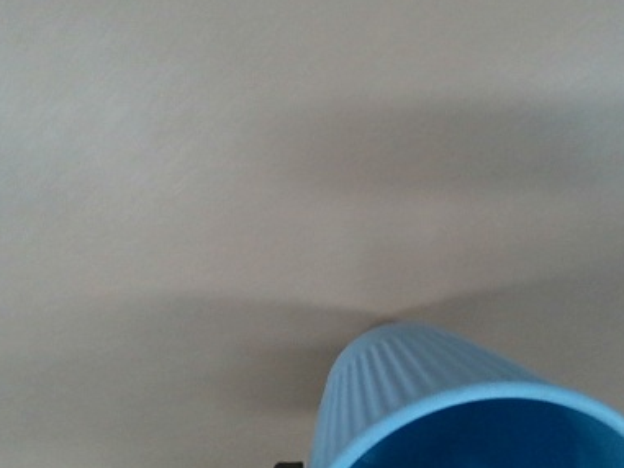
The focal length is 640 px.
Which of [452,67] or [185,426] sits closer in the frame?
[452,67]

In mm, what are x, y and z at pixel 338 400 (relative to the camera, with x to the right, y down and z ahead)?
(7, 44, 164)

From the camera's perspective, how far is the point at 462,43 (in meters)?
0.220

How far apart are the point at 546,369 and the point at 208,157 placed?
150 mm

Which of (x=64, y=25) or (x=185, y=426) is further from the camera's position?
(x=185, y=426)

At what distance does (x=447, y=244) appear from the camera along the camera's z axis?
0.231 meters

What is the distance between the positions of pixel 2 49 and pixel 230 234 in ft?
0.314

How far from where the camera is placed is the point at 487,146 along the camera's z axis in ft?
0.739

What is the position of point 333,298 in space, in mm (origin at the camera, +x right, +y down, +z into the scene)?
(8, 24, 234)

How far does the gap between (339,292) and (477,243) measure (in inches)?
2.11

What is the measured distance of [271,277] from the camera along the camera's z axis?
233 millimetres

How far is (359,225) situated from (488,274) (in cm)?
5.2

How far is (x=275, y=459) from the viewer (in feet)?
0.803

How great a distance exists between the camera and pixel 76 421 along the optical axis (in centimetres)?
24.2

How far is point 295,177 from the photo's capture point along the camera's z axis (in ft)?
0.744

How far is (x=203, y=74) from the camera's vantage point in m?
0.221

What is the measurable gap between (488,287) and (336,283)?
0.057 metres

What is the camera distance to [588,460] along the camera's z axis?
6.06 inches

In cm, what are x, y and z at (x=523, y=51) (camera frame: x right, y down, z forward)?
(7.3, -6.3, 22.0)

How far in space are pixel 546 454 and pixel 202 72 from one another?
0.164 m
